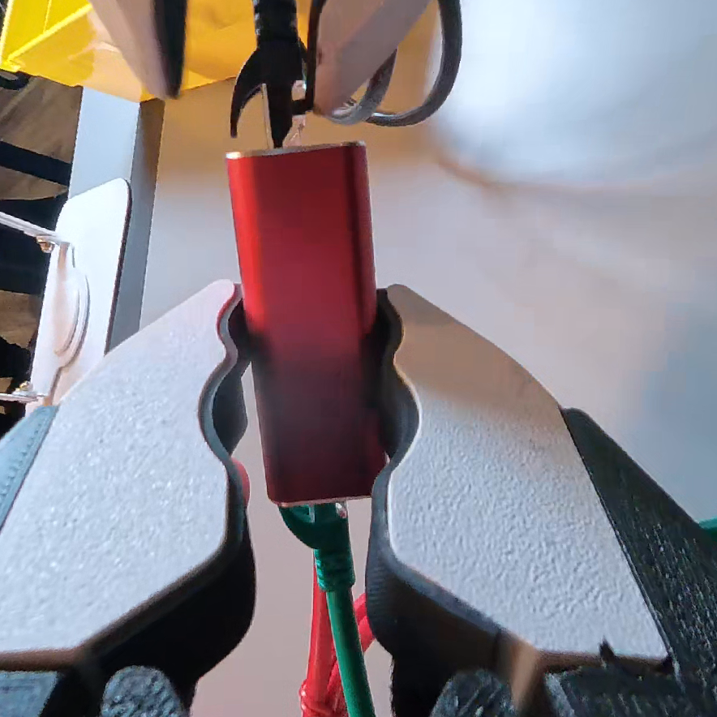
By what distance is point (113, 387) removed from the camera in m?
0.10

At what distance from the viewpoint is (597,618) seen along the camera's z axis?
0.07 m

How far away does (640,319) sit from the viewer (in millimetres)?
199

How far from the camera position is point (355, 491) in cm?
11.9

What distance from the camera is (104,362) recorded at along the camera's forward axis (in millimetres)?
100

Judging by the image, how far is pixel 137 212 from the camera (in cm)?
47.4

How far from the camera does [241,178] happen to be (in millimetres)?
106
